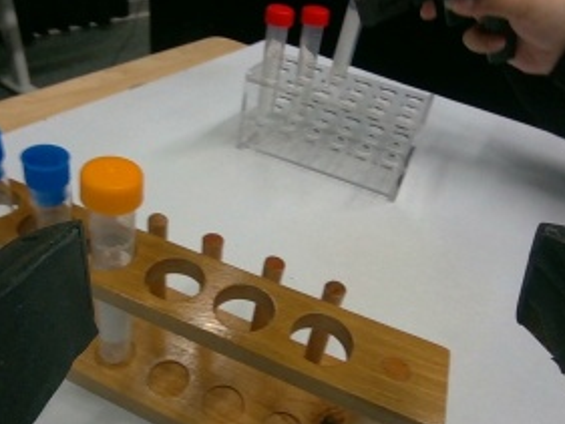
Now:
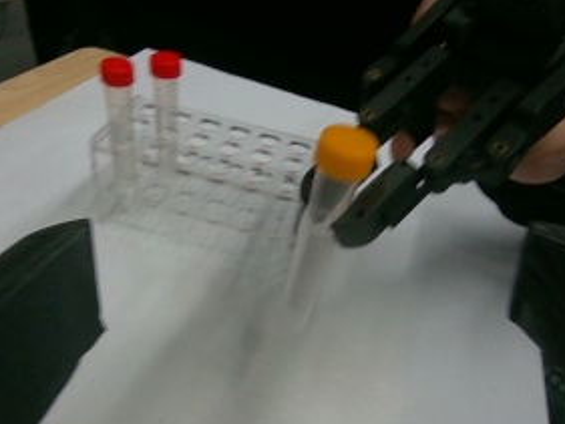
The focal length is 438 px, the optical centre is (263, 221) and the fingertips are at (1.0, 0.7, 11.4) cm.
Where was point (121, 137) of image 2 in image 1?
[270, 74]
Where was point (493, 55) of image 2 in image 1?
out of view
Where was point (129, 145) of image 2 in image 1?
[274, 82]
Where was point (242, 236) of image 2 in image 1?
[359, 163]
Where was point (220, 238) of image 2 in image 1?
[341, 164]
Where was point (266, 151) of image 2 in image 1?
[385, 99]
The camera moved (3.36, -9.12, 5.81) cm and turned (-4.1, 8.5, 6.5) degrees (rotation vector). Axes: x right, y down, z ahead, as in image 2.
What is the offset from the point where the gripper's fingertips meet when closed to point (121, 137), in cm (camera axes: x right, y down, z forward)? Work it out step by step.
Same point in image 1: (270, 74)
Lens distortion: small
With the camera's turn undone = (270, 74) rotated by (4.1, -8.5, -6.5) degrees = (185, 40)
Disparity in y = 40 - 137 = -97 px
Pixels from centre = 40 - 221 = -181 px
Depth = (focal length · move down - pixels from centre · move ahead) / disparity = (438 · (-9.12) - (-181) · 5.81) / (-97) = (-3994.56 - (-1051.61)) / (-97) = -2942.95 / (-97) = 30.3 cm
Right of the camera = (x - centre x) · depth / focal length = (121 - 263) · 30.3 / 438 = -9.8 cm
Down from the camera = (y - centre y) · depth / focal length = (137 - 221) · 30.3 / 438 = -5.8 cm
Offset = (right, down, depth) - fingertips = (-9.8, -5.8, 30.3) - (1.0, 0.7, 11.4) = (-10.8, -6.5, 18.9) cm
If I closed now, would that point be between the fingertips? no
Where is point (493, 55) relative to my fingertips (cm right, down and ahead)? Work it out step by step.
Same point in image 1: out of view, so can't triangulate
Depth ≈ 18.0 cm
Right of the camera ≈ 9.6 cm
Down from the camera ≈ -6.9 cm
Offset = (right, down, depth) - fingertips = (9.6, -6.9, 18.0) - (1.0, 0.7, 11.4) = (8.6, -7.6, 6.6) cm
If I closed now, would that point be between the fingertips? no
